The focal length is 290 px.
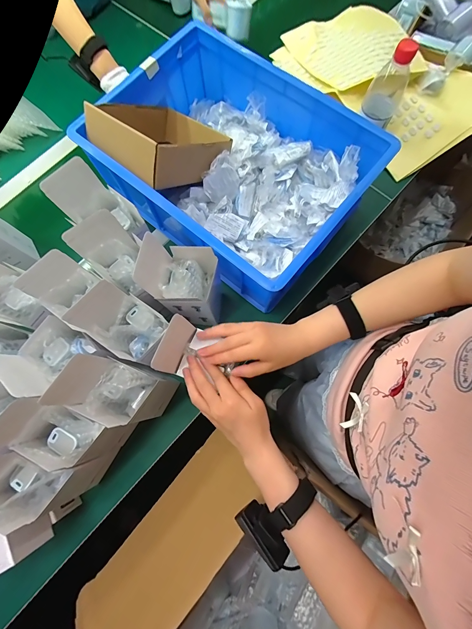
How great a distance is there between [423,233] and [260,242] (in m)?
0.98

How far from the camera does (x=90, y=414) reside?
355mm

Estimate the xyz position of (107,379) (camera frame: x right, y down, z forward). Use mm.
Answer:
(-176, 89, 392)

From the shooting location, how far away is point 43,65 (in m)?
0.67

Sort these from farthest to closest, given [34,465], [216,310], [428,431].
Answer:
[216,310] > [34,465] > [428,431]

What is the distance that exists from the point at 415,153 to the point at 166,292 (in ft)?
2.01

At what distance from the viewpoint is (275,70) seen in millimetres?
514

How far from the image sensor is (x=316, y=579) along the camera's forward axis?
0.31 metres

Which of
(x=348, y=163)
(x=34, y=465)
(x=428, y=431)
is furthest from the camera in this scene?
(x=348, y=163)

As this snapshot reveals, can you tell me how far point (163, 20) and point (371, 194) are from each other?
2.554 feet

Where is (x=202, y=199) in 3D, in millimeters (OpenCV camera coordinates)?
(-66, -229, 572)

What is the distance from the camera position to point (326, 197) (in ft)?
1.73

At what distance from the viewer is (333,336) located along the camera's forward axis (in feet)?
1.24

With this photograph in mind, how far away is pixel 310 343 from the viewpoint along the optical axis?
1.235 ft

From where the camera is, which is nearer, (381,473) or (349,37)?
(381,473)

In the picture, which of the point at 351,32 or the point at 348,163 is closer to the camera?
the point at 348,163

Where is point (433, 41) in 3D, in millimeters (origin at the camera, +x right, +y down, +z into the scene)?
(448, -620, 651)

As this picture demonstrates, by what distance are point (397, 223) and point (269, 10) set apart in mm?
860

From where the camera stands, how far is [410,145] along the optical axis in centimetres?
61.4

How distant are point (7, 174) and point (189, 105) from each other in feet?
1.49

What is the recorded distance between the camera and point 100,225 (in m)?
0.38

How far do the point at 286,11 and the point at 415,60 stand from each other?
564 millimetres

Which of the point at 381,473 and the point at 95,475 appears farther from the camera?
the point at 95,475
